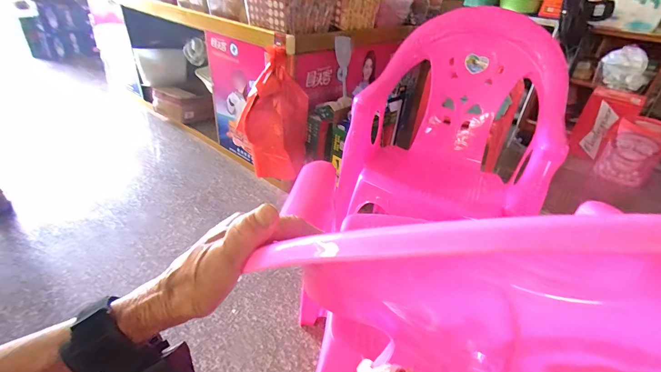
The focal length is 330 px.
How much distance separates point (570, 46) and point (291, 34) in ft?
6.375

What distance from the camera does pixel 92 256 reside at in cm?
123.3

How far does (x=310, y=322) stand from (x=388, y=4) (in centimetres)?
154.3

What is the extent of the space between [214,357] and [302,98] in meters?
0.944

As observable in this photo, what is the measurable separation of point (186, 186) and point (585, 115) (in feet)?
8.141

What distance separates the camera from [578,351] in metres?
0.211

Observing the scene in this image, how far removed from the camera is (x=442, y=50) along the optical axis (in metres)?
1.230

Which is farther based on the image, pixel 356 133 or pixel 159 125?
pixel 159 125

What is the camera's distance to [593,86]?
2.190 meters

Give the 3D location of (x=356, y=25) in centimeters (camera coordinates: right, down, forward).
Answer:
(12.1, -75.5, 155.2)

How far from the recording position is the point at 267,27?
137.6cm

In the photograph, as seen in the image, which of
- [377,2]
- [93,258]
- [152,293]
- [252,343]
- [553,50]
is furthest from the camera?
[377,2]

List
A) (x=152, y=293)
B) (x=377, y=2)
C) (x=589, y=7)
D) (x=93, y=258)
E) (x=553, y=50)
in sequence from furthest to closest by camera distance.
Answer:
(x=589, y=7) → (x=377, y=2) → (x=93, y=258) → (x=553, y=50) → (x=152, y=293)

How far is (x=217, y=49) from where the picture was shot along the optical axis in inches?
61.89

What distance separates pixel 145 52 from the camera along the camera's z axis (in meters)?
1.922

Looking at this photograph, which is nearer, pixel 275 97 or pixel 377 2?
pixel 275 97

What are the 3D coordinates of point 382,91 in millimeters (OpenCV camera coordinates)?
(173, -317, 1109)

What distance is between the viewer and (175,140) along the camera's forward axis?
1.876 meters

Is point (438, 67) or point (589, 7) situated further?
point (589, 7)

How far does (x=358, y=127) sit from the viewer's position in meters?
1.037

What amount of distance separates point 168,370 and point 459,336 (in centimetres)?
22.1

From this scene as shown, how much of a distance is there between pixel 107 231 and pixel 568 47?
2812 mm

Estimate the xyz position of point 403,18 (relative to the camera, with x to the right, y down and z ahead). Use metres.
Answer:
(0.403, -0.927, 1.834)
